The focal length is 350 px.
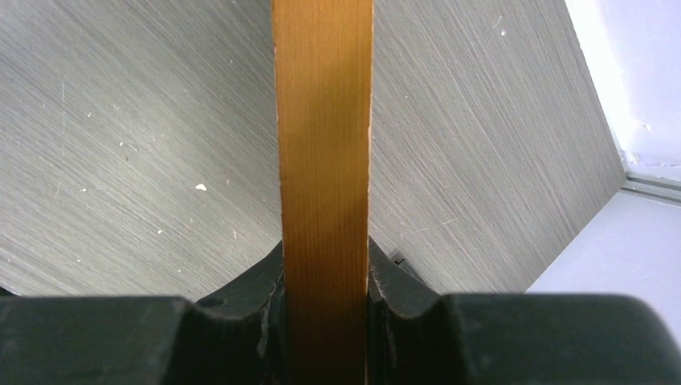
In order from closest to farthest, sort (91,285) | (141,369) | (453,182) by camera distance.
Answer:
1. (141,369)
2. (91,285)
3. (453,182)

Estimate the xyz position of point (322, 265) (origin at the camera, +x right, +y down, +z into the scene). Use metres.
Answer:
(-0.003, 0.017, 0.085)

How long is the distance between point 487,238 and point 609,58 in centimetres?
32.2

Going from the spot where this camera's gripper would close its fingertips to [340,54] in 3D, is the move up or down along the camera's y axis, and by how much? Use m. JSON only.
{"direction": "up", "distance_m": 0.047}

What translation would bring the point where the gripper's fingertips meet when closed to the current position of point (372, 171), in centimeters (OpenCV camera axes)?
(4.7, -5.0, 28.3)

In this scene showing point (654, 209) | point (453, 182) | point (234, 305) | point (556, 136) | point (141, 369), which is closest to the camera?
point (141, 369)

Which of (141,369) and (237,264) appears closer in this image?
(141,369)

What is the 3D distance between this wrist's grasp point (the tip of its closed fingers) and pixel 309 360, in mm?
62

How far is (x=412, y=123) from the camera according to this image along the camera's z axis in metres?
0.43

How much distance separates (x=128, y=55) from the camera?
0.31 meters

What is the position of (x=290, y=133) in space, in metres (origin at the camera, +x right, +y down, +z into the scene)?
(-0.010, -0.014, 0.075)

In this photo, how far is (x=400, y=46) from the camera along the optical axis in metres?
0.40

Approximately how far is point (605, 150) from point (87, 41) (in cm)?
73.6

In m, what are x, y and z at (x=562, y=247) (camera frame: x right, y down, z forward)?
(0.404, 0.091, 0.616)

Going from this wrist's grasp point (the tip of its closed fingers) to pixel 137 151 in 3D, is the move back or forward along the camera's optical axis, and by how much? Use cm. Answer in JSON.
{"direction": "forward", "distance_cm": 18.3}

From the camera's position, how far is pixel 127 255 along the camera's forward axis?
35.5 centimetres

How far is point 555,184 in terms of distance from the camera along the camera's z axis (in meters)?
0.56

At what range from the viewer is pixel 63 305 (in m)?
0.03

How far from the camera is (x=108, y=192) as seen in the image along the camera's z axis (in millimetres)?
333

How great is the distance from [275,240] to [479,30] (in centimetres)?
36.3

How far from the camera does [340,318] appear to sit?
89 mm

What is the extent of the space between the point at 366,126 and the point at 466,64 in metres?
0.43

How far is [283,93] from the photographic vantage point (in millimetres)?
72

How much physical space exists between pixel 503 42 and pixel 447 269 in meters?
0.32

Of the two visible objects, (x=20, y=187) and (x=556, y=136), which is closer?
(x=20, y=187)

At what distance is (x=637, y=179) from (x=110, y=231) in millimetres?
833

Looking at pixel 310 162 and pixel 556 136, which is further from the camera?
pixel 556 136
